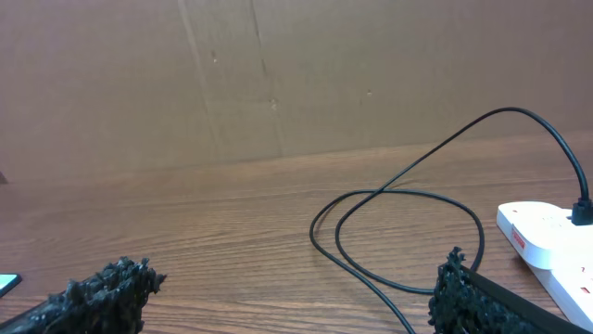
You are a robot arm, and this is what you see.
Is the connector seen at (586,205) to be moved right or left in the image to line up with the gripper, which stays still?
left
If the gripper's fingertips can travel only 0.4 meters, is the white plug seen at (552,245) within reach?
yes
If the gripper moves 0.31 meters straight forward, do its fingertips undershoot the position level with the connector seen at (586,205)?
no
